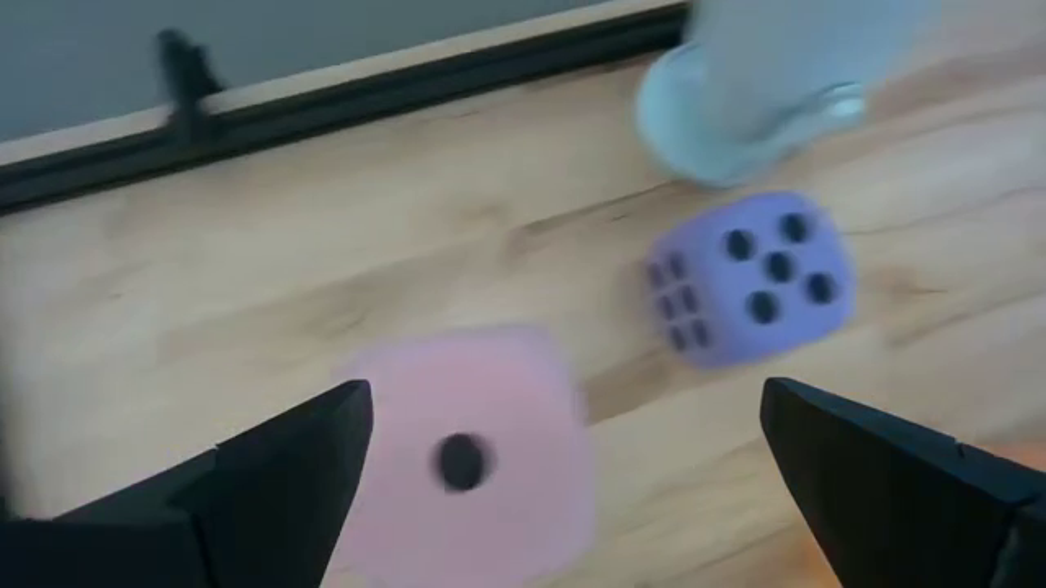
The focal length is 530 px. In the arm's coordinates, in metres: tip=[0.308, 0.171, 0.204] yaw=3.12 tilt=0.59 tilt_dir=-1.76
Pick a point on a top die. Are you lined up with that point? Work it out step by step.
Top die: at (466, 466)
Spot straight below the gripper: (541, 402)
Offset right in the picture ≈ -0.023 m
Offset up in the picture ≈ -0.018 m
Picture right, in the arm's axes = (cos(yaw), sin(yaw)) = (cos(3.12), sin(3.12)) = (-1.000, 0.022)
Picture up, in the arm's axes = (-sin(yaw), cos(yaw)) = (-0.022, -1.000)
Move = offset right × picture right + offset up × picture up = -0.023 × (-1.000, 0.022) + (-0.018) × (-0.022, -1.000) = (0.023, 0.017) m
Goal = tip + move = (0.308, 0.171) + (0.023, 0.017) = (0.331, 0.188) m
Length of the move = √(0.023² + 0.017²) = 0.029 m
Lined up (within 0.02 m)? 0.029 ≥ 0.02, so no
